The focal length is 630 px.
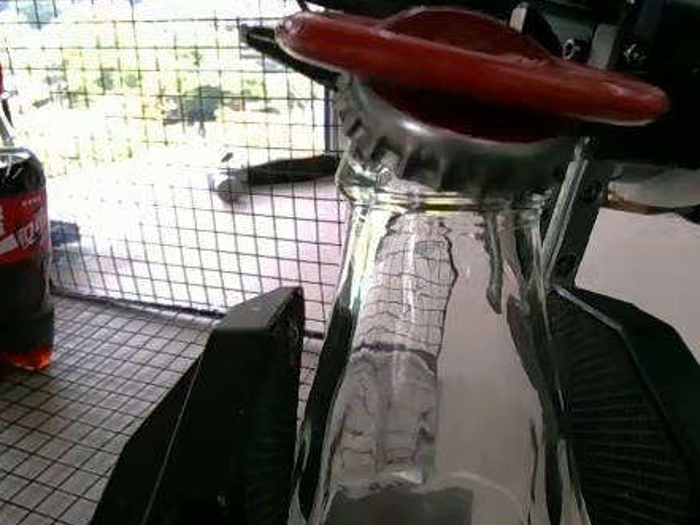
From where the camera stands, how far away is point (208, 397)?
0.072 metres

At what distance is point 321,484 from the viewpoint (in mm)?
83

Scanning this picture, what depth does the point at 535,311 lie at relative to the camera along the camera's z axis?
84 mm

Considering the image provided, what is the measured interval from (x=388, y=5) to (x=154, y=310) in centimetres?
32.9

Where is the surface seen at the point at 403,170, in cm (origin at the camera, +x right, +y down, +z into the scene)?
(0.7, -1.1, 7.7)

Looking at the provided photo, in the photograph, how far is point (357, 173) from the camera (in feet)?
0.273

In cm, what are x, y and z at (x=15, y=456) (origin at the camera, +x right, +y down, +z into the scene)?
(-14.6, 8.5, 27.7)

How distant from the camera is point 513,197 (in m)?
0.079

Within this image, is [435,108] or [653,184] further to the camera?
[653,184]

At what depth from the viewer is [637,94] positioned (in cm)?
6.7

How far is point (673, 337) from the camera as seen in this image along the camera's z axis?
0.270 feet

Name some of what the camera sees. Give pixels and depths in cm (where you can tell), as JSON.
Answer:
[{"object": "crimped cap", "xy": [454, 156], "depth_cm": 7.2}, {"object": "clear glass", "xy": [442, 406]}]

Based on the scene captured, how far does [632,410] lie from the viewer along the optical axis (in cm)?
7.1

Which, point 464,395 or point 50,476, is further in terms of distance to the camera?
point 50,476

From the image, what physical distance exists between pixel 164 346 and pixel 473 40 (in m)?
0.316

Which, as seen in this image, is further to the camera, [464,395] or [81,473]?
[81,473]

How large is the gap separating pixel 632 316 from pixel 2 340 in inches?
12.44

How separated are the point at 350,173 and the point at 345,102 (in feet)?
0.037
